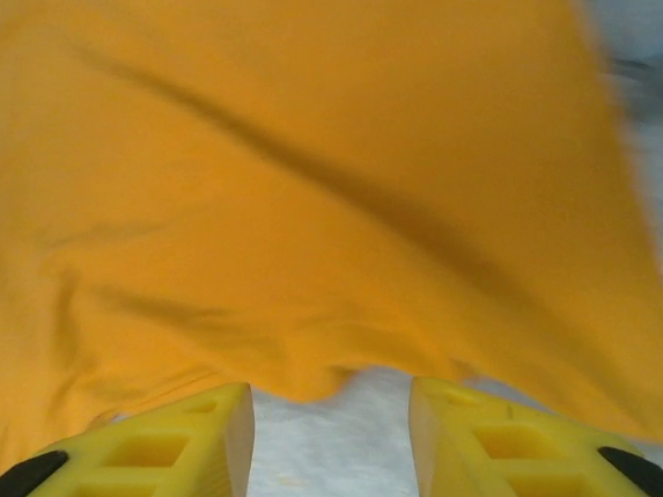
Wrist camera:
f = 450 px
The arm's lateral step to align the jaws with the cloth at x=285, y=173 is 2.3 centimeters left.
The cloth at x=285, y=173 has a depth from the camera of 24.3 centimeters.
